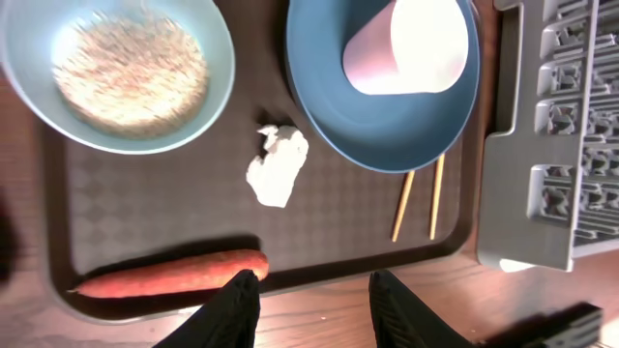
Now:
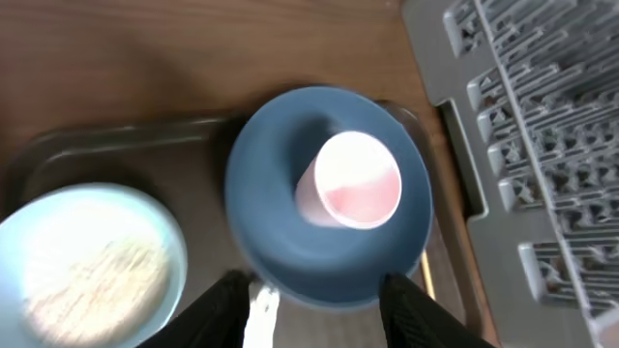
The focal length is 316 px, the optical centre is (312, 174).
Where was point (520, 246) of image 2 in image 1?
[534, 167]
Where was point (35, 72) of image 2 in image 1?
out of view
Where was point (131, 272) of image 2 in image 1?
[171, 72]
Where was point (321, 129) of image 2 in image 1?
out of view
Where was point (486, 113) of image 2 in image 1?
[554, 27]
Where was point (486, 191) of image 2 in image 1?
[520, 110]
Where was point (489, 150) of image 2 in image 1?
[542, 67]
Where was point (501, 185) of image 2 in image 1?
[539, 105]
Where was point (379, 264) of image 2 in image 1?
[407, 145]
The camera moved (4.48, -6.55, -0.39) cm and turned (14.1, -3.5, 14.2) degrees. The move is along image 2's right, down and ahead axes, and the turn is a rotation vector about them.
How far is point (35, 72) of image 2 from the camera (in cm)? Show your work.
In image 1: out of view, so can't triangulate
Depth ≈ 26.2 cm
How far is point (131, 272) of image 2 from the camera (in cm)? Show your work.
In image 1: (171, 72)
Lens distortion: small
Corrected for the turn = (171, 72) rotated by (-14.1, 3.5, -14.2) degrees = (188, 186)
Shift in y = 186 - 272 = -86 px
Pixels from centre = 186 - 174 = 12 px
Depth = (focal length · move down - pixels from centre · move ahead) / shift = (316 · (-6.55) - 12 · (-0.39)) / (-86) = (-2069.8 - (-4.68)) / (-86) = -2065.12 / (-86) = 24.0 cm
